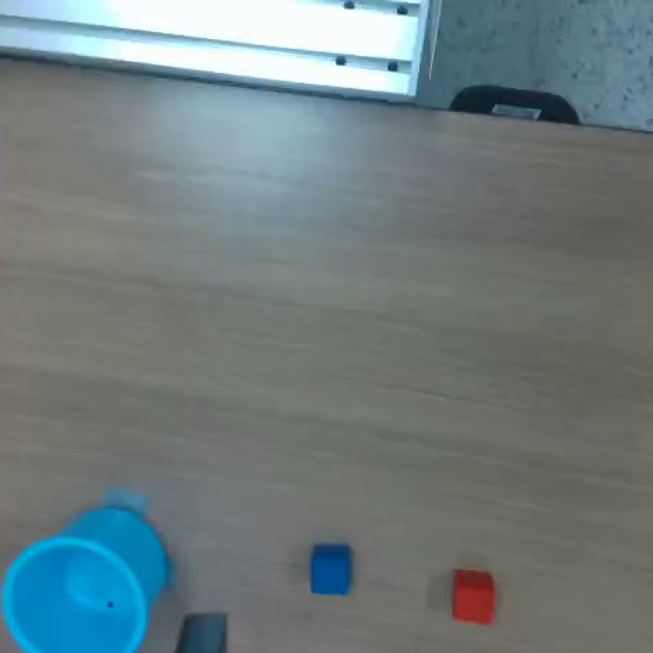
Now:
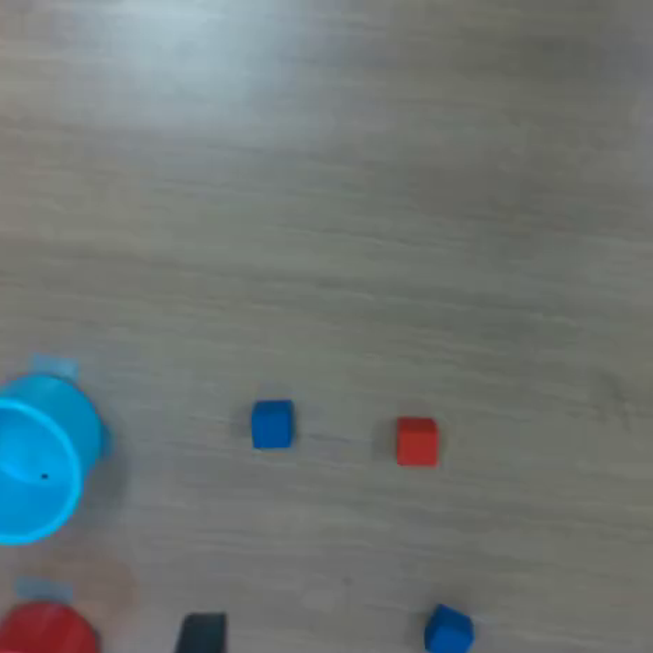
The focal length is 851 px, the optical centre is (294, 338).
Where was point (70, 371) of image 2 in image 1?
[139, 504]
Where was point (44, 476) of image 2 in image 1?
[110, 604]
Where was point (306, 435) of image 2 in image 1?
[363, 580]
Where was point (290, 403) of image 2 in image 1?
[348, 550]
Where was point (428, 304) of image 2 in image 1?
[486, 459]
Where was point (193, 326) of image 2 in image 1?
[257, 468]
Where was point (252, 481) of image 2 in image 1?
[307, 622]
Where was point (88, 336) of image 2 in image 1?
[158, 472]
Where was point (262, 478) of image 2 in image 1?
[317, 620]
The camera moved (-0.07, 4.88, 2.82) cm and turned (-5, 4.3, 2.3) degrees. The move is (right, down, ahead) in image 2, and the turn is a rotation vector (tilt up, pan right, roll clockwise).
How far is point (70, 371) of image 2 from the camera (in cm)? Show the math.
Match in image 1: (139, 504)
Lens distortion: small
With the camera's turn undone = (139, 504) rotated by (5, -4.3, -2.3) degrees = (80, 437)
Parallax in y = 437 - 371 = 66 px
Pixels from centre = 437 - 338 = 99 px
Depth = (focal length * move down - pixels from centre * move ahead) / parallax = (851 * 4.88 - 99 * 2.82) / 66 = (4152.88 - 279.18) / 66 = 3873.7 / 66 = 58.7 cm
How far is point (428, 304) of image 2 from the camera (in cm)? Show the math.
Match in image 1: (486, 459)
Lens distortion: small
With the camera's turn undone = (486, 459) rotated by (5, -4.3, -2.3) degrees = (422, 376)
Parallax in y = 376 - 304 = 72 px
Pixels from centre = 376 - 338 = 38 px
Depth = (focal length * move down - pixels from centre * move ahead) / parallax = (851 * 4.88 - 38 * 2.82) / 72 = (4152.88 - 107.16) / 72 = 4045.72 / 72 = 56.2 cm
